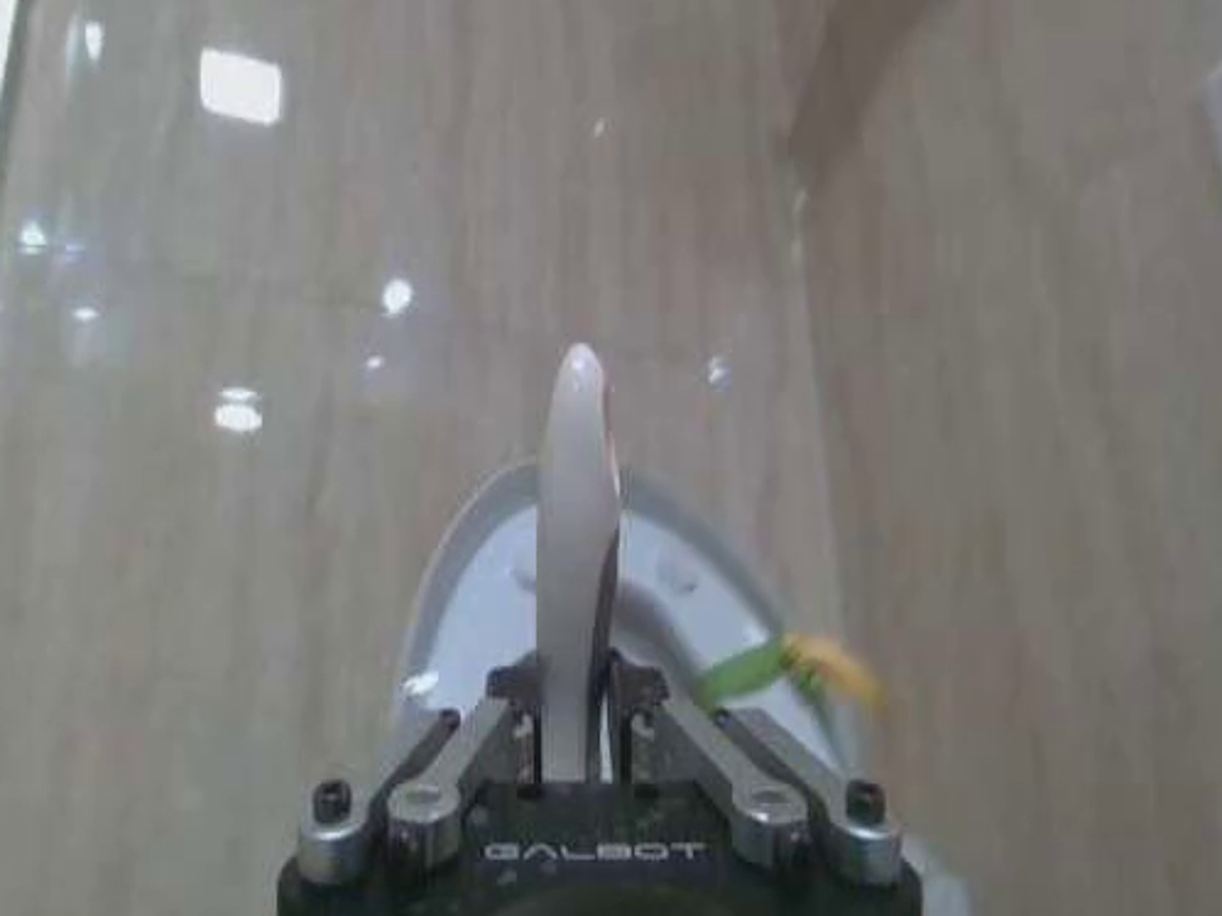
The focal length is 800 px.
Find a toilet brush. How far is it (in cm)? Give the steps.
Position in the image: (571, 554)
Opposite edges: (538, 561), (619, 563)
Apparent span = √((619 - 538)² + (563 - 561)²) = 81 px
Physical span ≈ 2.0 cm
Distance from the camera = focal length · physical span / apparent span = 800 · 2.0 / 81 = 19.8 cm
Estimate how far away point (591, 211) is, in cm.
114.7
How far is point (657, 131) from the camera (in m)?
1.231
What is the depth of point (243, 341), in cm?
93.2
